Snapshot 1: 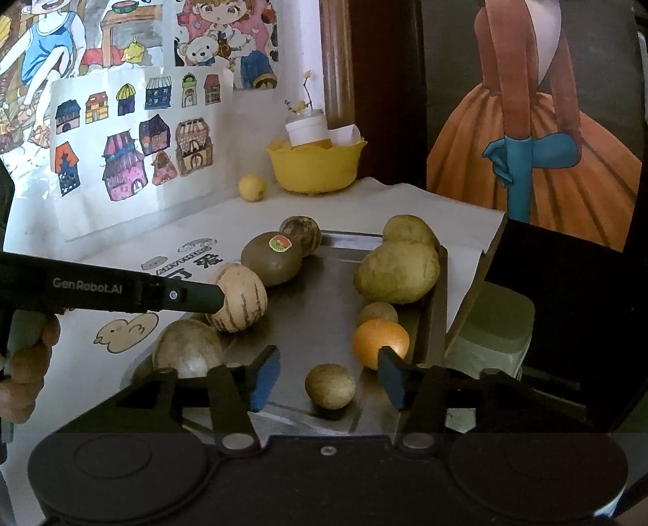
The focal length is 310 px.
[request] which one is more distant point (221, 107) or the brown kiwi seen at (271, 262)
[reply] point (221, 107)
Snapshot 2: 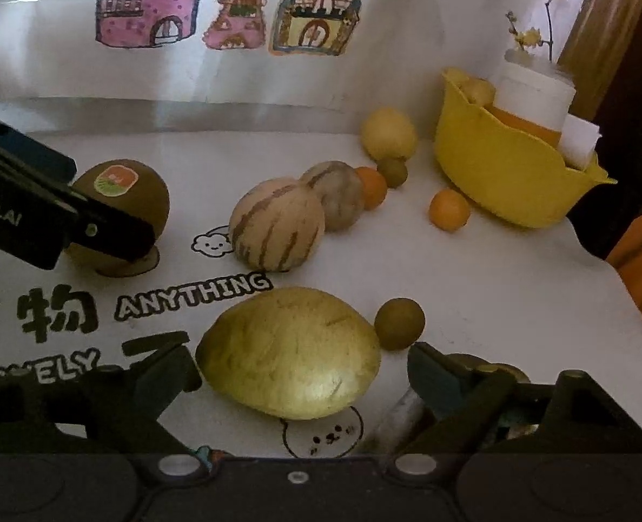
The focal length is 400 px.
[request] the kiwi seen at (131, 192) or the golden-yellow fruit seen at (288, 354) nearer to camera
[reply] the golden-yellow fruit
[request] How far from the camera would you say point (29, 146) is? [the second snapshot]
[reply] 177 millimeters
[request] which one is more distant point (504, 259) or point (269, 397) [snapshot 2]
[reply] point (504, 259)
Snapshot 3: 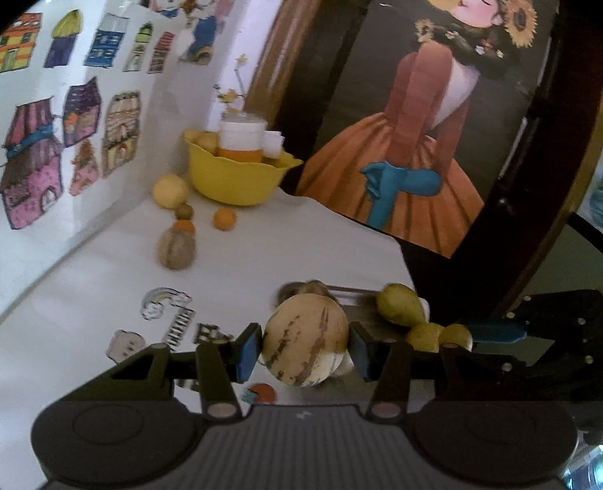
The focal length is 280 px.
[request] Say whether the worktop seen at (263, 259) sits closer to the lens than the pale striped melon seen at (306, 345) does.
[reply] no
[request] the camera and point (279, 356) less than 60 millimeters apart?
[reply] no
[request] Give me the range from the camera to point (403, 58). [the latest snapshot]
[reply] 599 millimeters
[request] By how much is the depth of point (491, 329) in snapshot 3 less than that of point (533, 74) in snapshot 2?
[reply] 139 millimeters
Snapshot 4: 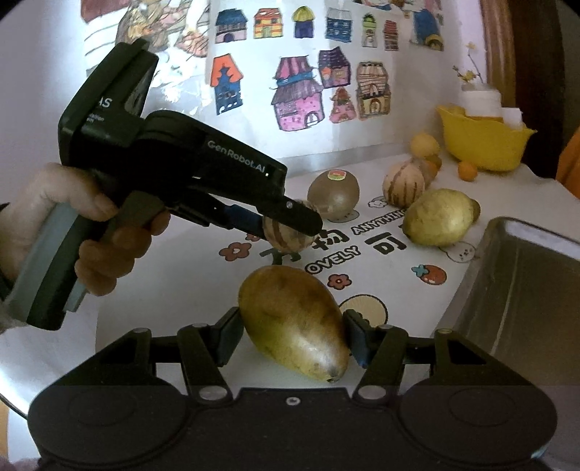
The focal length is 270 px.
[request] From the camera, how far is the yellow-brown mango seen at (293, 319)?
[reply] 117 millimeters
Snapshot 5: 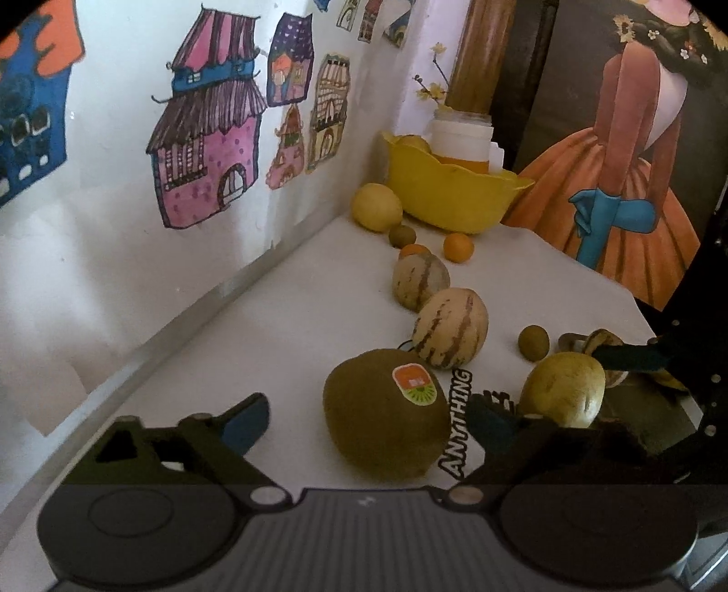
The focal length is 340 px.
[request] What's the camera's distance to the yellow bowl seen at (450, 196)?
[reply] 380 millimeters
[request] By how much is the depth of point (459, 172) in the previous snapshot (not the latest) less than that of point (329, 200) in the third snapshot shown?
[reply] 491 millimeters
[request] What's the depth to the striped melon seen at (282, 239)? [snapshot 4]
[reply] 212 millimeters
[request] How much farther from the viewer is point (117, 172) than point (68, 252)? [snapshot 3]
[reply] 45 millimeters
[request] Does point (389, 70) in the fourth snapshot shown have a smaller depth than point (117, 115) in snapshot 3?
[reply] no
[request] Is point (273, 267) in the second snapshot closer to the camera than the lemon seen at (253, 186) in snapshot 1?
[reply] yes
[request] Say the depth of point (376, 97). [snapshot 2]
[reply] 399 millimeters
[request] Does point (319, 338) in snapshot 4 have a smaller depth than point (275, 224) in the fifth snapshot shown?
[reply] yes
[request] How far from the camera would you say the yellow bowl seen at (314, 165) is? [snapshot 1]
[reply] 542 millimeters
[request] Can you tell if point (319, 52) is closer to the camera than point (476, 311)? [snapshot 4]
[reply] no
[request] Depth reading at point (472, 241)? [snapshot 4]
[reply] 239 millimeters
